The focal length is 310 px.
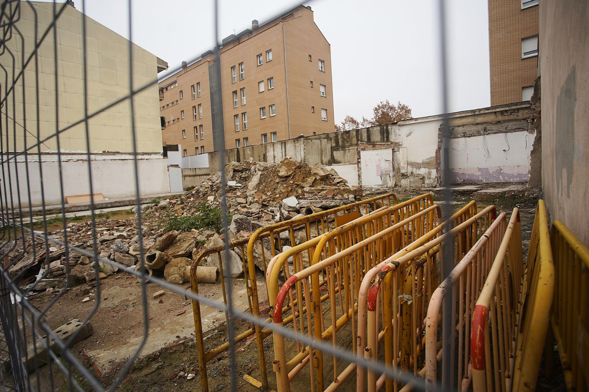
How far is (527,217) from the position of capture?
804 centimetres

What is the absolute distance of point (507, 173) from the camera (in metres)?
13.9

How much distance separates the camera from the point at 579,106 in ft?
8.40

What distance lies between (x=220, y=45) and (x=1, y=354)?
3951 millimetres

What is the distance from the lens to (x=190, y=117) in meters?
5.36

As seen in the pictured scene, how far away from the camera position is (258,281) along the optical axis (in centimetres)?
527

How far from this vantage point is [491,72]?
1889cm

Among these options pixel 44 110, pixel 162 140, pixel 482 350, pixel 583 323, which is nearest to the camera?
pixel 482 350

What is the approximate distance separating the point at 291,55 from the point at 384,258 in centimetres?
350

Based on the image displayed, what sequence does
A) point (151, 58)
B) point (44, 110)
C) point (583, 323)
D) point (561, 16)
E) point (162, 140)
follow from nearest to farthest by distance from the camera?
1. point (583, 323)
2. point (151, 58)
3. point (561, 16)
4. point (44, 110)
5. point (162, 140)

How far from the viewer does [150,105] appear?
16.9 metres

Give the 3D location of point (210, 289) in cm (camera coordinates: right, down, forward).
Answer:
(-136, 152, 506)

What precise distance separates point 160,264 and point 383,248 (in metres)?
4.04

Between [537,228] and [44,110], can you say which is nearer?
[537,228]

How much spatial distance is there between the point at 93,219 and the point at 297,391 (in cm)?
221

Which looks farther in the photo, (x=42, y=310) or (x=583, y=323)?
(x=42, y=310)

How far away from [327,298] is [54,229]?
1140 cm

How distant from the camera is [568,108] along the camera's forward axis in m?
3.03

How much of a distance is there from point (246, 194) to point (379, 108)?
11.3 metres

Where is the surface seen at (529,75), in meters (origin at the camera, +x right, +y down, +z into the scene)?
(13.63, -7.01, 18.00)

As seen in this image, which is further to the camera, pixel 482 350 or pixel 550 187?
pixel 550 187

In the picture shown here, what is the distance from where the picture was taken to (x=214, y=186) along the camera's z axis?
15172 mm

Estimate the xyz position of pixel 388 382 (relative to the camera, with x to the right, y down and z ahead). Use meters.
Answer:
(0.55, 1.11, 1.84)
